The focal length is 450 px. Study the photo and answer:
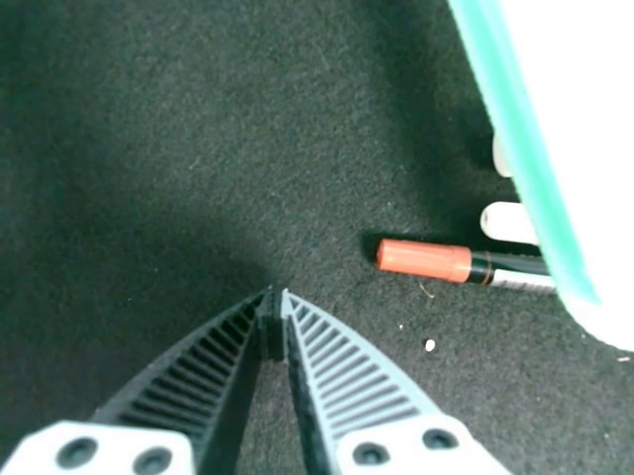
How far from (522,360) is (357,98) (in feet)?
0.349

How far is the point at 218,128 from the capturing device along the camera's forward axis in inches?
6.29

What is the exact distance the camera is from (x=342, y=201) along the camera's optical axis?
0.513ft

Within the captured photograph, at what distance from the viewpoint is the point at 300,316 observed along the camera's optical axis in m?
0.121

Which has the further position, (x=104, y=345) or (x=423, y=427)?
(x=104, y=345)

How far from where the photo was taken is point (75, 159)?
16.2cm

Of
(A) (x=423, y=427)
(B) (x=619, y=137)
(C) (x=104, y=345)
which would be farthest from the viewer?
(C) (x=104, y=345)

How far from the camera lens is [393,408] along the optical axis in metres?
0.089

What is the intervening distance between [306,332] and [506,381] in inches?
3.23

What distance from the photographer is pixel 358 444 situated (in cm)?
7.5

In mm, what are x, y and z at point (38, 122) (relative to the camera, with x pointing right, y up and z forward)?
(-101, 42, 163)

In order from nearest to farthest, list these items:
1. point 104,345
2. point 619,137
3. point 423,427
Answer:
point 423,427, point 619,137, point 104,345

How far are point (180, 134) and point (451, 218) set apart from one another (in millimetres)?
99

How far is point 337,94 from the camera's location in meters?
0.158

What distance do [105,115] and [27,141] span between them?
0.030 meters

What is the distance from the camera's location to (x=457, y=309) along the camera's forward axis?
154 mm

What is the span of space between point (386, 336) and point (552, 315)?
56 millimetres

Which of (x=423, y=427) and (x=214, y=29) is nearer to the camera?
(x=423, y=427)

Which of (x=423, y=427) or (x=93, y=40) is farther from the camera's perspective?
(x=93, y=40)

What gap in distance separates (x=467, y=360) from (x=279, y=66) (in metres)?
0.122

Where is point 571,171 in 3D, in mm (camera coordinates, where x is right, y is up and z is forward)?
(65, 16, 114)

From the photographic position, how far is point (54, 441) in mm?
72

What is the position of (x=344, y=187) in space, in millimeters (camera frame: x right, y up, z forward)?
(10, 17, 156)
